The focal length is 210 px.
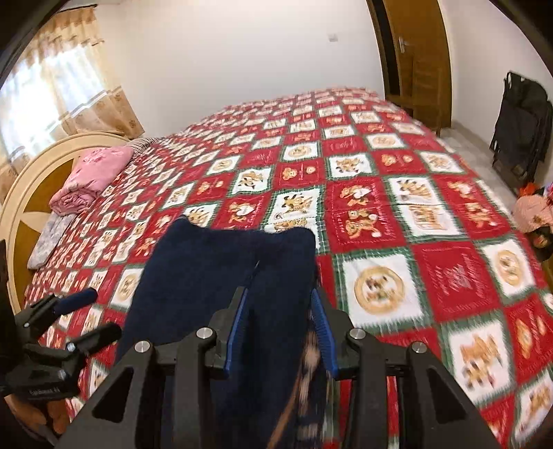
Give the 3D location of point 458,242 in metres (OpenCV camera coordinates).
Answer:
(0.217, 0.005, 0.190)

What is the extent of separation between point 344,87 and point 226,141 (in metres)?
0.761

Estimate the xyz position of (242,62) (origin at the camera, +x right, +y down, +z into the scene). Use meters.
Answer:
(-0.331, -1.617, 1.446)

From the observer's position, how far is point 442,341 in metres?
0.131

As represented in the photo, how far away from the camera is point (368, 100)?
632 mm

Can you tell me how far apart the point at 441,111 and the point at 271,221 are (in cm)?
209.8

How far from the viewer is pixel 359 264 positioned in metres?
0.218

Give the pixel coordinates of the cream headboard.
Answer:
(24, 207)

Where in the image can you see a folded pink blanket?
[93, 172]

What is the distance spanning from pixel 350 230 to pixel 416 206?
10.6 cm

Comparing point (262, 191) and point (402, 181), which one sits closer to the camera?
point (402, 181)

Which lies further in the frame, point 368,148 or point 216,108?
point 216,108

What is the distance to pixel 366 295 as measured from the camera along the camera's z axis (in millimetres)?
191

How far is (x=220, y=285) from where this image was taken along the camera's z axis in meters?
0.195

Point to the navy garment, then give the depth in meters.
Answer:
[214,266], 0.209 meters

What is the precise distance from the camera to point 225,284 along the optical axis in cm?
19.4

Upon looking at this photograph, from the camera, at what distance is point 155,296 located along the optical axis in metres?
0.193

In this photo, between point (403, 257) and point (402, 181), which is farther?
point (402, 181)

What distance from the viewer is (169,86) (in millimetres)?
1475

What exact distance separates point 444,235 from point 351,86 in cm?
207.9
